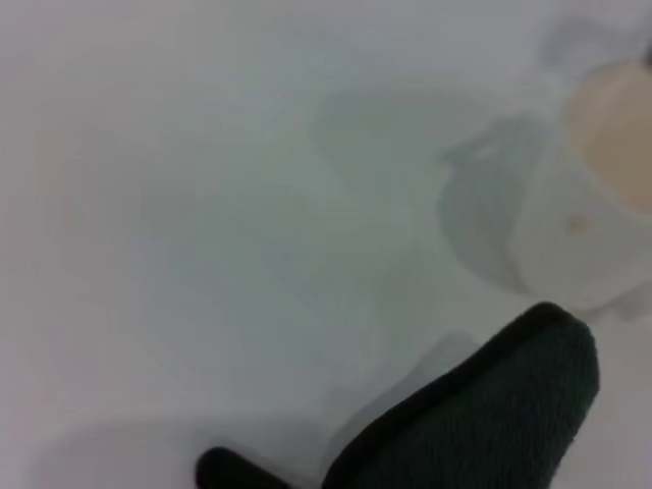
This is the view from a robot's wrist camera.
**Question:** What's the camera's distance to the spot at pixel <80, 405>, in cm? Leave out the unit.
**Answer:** 23.2

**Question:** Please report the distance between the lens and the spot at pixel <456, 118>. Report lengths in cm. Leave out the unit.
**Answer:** 30.9

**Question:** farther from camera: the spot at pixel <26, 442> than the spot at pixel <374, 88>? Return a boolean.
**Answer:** false

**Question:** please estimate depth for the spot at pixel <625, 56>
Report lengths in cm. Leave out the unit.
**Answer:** 33.8

